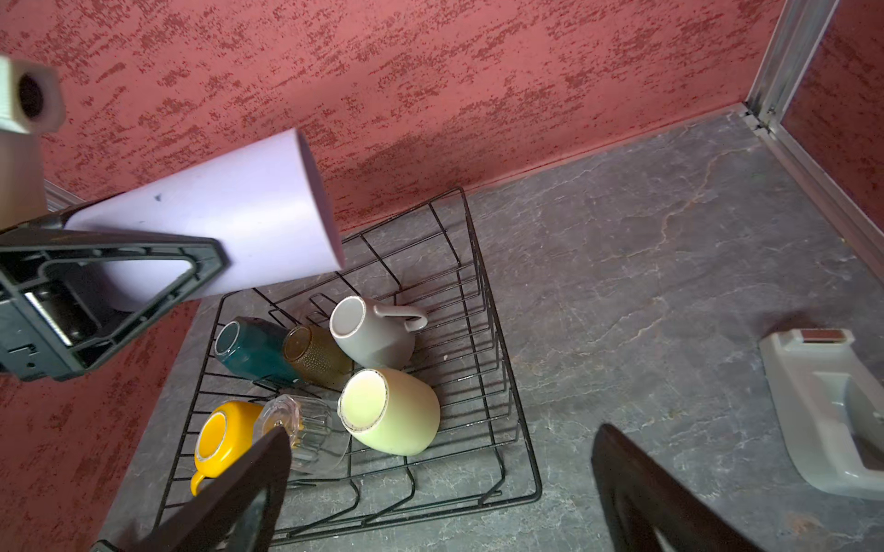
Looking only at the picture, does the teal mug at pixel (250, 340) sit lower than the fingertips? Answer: no
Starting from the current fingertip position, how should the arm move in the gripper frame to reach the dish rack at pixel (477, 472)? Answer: 4.5 cm to the right / 26.7 cm down / 16.0 cm forward
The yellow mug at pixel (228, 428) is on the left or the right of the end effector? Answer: left
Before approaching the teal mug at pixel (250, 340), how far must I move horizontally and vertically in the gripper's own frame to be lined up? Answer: 26.0 cm to the left / 18.3 cm down
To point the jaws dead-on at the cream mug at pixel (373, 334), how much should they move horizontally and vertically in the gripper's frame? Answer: 7.8 cm to the left / 14.2 cm down
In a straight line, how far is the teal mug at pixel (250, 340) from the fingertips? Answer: 42.1 cm
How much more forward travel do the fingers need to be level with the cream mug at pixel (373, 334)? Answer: 23.7 cm
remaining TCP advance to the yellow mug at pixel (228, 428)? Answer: 18.6 cm
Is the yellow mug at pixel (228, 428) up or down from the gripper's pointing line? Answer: down
